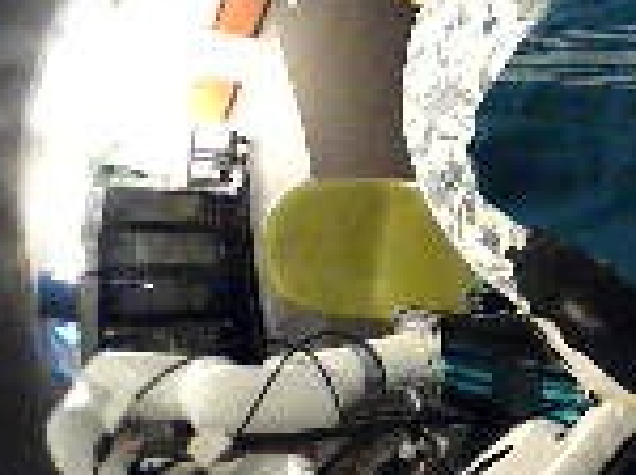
Operator: I need to know if the cloth at column 616, row 125 is closer than 600 millimetres to the camera.
Robot: Yes
Operator: What is the depth value of the point at column 358, row 192, in mm? No need to be exact. Number only.
Robot: 1150
Operator: Please report the distance between the lens and the point at column 175, row 294. (in mm) No need to be exact. Number only.
Robot: 4108
Operator: Work out whether the point at column 184, row 248 or the point at column 218, row 379 is the more distant one.
Robot: point at column 184, row 248
